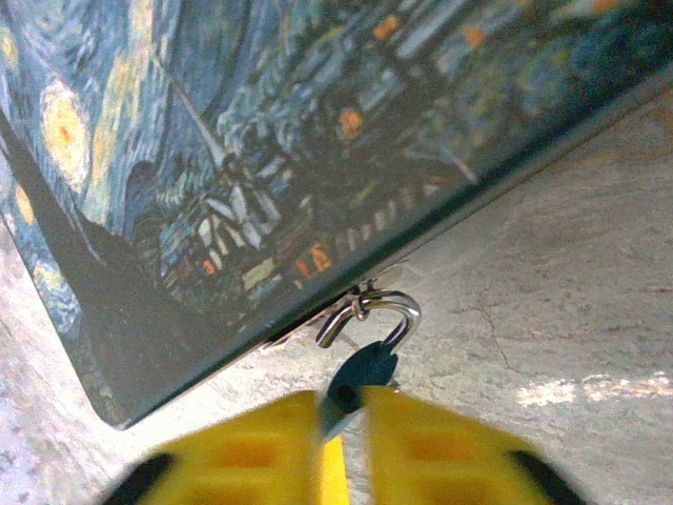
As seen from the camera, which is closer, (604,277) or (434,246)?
(604,277)

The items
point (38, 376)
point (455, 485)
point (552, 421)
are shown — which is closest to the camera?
point (455, 485)

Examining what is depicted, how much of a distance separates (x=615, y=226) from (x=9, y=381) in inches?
25.06

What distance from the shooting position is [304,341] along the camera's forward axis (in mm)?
169

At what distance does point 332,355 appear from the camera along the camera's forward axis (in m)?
0.16

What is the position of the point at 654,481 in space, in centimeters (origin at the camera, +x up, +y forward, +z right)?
(-5.8, 10.4, 8.1)

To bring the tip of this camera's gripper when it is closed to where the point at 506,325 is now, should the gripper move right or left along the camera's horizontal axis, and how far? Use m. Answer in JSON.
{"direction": "right", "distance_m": 0.047}

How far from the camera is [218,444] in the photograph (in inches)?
2.71

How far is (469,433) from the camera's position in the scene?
69mm

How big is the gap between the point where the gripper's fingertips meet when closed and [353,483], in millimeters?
98

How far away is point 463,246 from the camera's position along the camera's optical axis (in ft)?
0.39

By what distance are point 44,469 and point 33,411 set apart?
0.09 m

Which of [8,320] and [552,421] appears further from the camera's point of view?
[8,320]

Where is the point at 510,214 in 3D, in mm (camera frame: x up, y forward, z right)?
(10, 110, 46)

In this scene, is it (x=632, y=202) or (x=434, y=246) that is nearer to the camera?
(x=632, y=202)

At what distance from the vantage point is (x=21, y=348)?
43.3 centimetres

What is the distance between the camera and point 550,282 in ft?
0.35

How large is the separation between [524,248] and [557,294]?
14mm

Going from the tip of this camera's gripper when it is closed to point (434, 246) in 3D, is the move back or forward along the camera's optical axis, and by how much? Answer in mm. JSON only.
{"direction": "forward", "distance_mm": 32}

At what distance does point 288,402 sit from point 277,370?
0.341 feet

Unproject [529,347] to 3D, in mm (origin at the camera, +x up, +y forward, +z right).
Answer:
(-27, 115, 54)

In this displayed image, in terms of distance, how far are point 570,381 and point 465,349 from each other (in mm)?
29

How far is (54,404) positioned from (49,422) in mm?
42

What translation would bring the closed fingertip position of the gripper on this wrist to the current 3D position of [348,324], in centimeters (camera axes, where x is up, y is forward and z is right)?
(0.9, 5.9, 0.3)

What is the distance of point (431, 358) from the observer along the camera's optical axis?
0.14 meters

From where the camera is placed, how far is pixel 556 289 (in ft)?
0.35

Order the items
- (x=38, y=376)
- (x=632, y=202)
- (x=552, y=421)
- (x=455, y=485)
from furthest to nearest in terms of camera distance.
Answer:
(x=38, y=376), (x=552, y=421), (x=632, y=202), (x=455, y=485)
